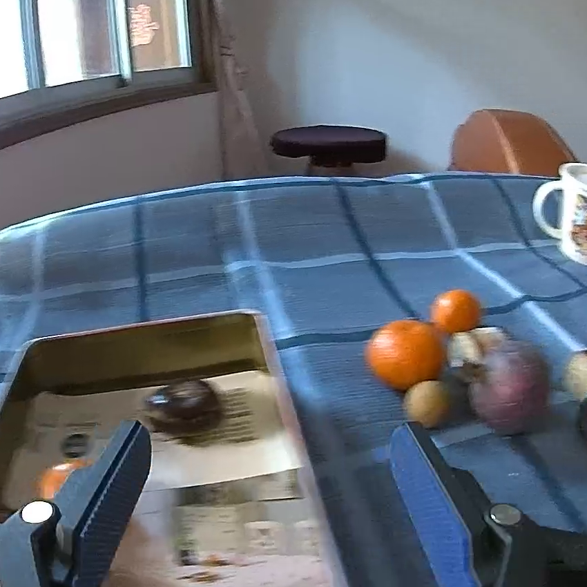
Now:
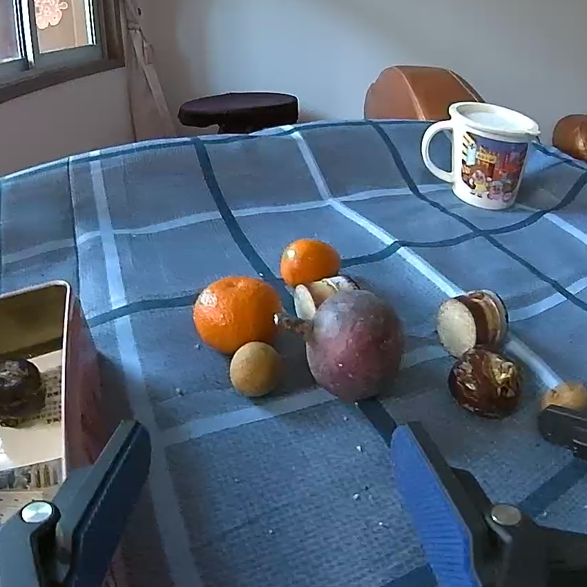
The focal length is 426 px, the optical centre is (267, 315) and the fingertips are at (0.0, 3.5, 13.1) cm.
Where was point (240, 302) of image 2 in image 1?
[418, 345]
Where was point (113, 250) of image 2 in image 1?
[269, 281]
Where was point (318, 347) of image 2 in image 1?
[489, 388]
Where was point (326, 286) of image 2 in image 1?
[488, 335]
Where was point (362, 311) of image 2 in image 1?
[528, 359]
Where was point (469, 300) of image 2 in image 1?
out of view
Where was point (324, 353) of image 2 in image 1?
[495, 394]
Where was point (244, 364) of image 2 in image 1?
[425, 399]
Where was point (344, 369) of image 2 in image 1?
[512, 408]
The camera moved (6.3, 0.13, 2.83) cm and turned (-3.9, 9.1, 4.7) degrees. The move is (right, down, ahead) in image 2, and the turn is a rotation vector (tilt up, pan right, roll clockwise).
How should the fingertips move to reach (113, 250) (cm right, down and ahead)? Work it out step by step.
Same point in image 1: (269, 281)
Lens distortion: too large to triangulate
Estimated depth ≈ 31.7 cm
Right of the camera ≈ -12.1 cm
Down from the camera ≈ -5.2 cm
Offset = (right, down, depth) - fingertips = (-12.1, -5.2, 31.7) - (0.0, 3.5, 13.1) = (-12.1, -8.7, 18.6) cm
Between the fingers? no
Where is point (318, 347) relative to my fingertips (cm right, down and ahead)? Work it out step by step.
Same point in image 1: (489, 388)
Lens distortion: too large to triangulate
Estimated depth ≈ 18.9 cm
Right of the camera = (x - centre x) × depth / focal length = (318 - 267) × 18.9 / 426 = 2.3 cm
Down from the camera = (y - centre y) × depth / focal length = (347 - 315) × 18.9 / 426 = 1.4 cm
Offset = (right, down, depth) - fingertips = (2.3, 1.4, 18.9) - (0.0, 3.5, 13.1) = (2.3, -2.1, 5.8) cm
Between the fingers? no
